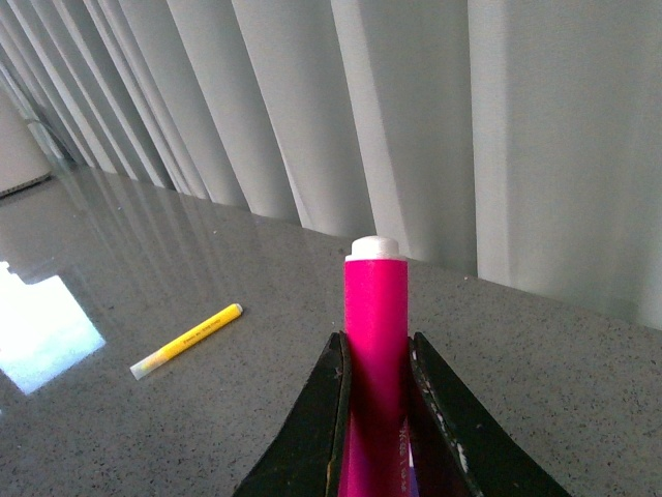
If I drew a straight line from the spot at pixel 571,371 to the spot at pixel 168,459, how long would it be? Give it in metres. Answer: The distance of the spot at pixel 571,371 from the spot at pixel 168,459 is about 0.339 m.
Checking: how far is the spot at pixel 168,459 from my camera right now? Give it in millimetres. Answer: The depth of the spot at pixel 168,459 is 341 mm.
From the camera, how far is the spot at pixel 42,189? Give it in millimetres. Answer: The distance from the camera to the spot at pixel 42,189 is 1234 mm.
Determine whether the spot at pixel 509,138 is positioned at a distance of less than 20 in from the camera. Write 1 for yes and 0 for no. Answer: 1
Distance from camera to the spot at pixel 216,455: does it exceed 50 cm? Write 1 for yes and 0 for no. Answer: 0
